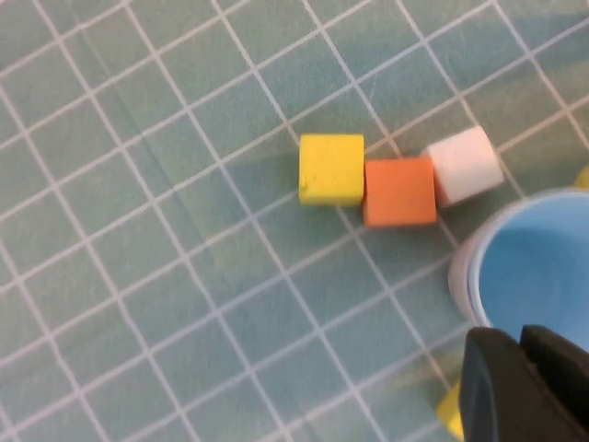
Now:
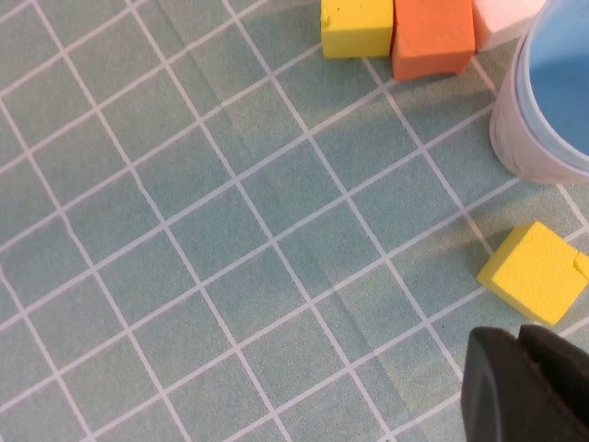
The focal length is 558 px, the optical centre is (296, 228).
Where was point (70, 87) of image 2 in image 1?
[61, 218]
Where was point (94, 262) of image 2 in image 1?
[80, 386]
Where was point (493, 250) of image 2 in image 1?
[451, 386]
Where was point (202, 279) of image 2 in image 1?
[182, 405]
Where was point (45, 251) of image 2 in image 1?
[33, 377]
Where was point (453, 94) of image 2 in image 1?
[415, 242]
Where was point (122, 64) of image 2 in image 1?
[113, 199]
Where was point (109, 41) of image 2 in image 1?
[100, 176]
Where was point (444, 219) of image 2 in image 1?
[406, 357]
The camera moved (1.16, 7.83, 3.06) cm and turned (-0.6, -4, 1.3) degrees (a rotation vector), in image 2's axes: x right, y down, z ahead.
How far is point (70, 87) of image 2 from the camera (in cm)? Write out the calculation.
Match in image 1: (61, 218)
Lens distortion: small
With the camera's turn undone = (61, 218) rotated by (0.6, 4, -1.3) degrees = (105, 217)
Disparity in y = 217 - 87 = 130 px
Pixels from centre = 217 - 228 = -11 px
Depth = (focal length * move down - pixels from centre * move ahead) / disparity = (558 * 7.83 - (-11) * 3.06) / 130 = (4369.14 - (-33.66)) / 130 = 4402.8 / 130 = 33.9 cm
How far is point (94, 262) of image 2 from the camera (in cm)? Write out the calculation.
Match in image 1: (80, 386)
Lens distortion: small
With the camera's turn undone = (80, 386) rotated by (0.6, 4, -1.3) degrees = (128, 380)
Disparity in y = 380 - 262 = 118 px
Pixels from centre = 380 - 228 = 152 px
Depth = (focal length * move down - pixels from centre * move ahead) / disparity = (558 * 7.83 - 152 * 3.06) / 118 = (4369.14 - 465.12) / 118 = 3904.02 / 118 = 33.1 cm
